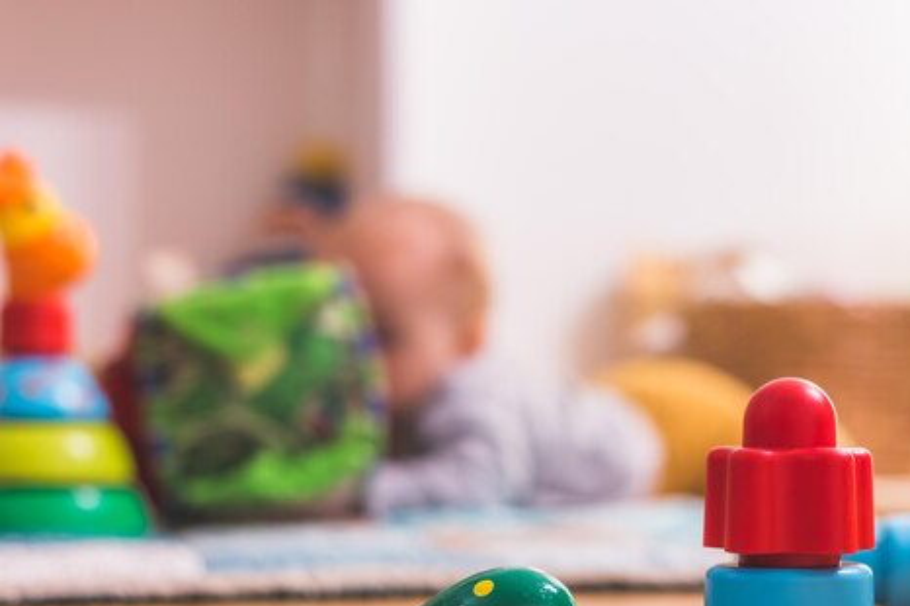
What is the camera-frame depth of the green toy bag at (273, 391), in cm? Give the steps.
Edge pixels: (262, 266), (260, 516)
Real size across the view ≈ 15.6 cm
Size in the image = √((262 - 260)² + (516 - 266)²) = 250 px
Focal length ≈ 2620 px
Distance from the camera = focal length · real size / size in the image = 2620 · 15.6 / 250 = 163.5 cm
